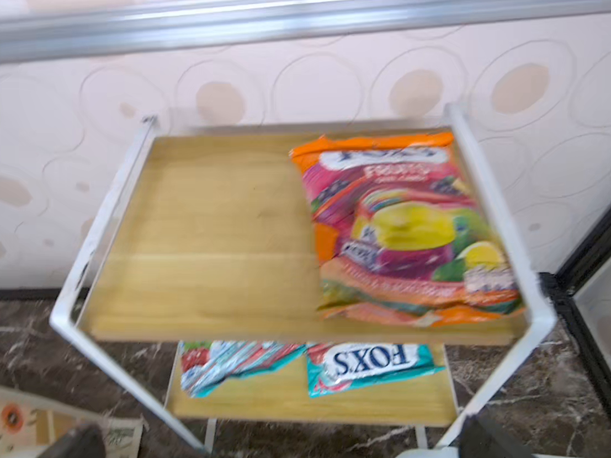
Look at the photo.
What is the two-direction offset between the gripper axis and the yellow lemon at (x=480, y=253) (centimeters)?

Right 12.3 centimeters / down 2.8 centimeters.

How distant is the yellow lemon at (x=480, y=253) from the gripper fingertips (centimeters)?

18.3 centimeters.

